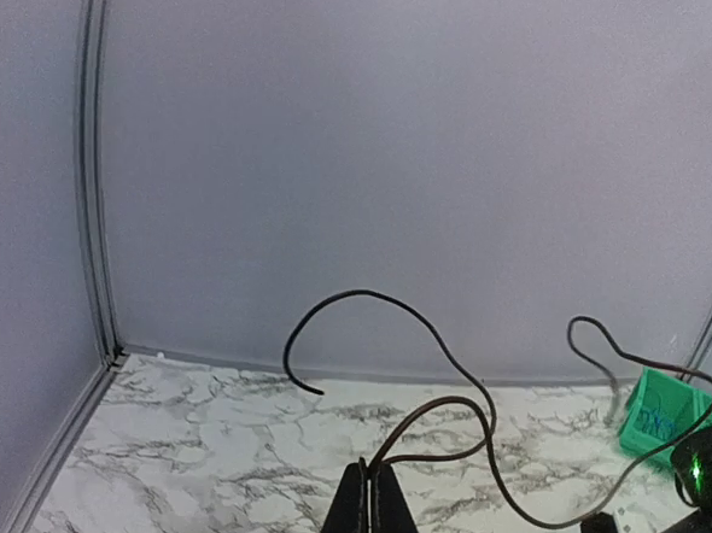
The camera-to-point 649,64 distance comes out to 46.1 cm.
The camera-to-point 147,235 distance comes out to 54.5 cm.
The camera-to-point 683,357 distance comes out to 70.1 cm.
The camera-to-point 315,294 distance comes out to 59.2 cm.
